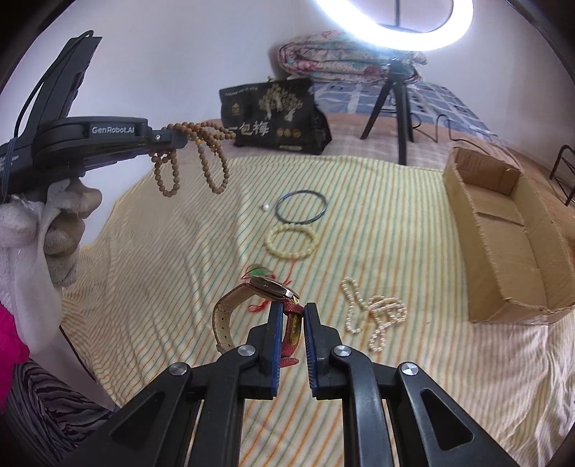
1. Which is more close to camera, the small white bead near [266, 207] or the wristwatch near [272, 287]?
wristwatch
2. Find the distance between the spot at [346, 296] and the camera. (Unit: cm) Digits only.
21.2
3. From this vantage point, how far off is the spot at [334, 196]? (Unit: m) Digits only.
0.303
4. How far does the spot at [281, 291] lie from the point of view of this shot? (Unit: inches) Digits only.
4.8
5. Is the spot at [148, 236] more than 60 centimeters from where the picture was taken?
no
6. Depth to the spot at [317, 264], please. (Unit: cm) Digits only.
24.0
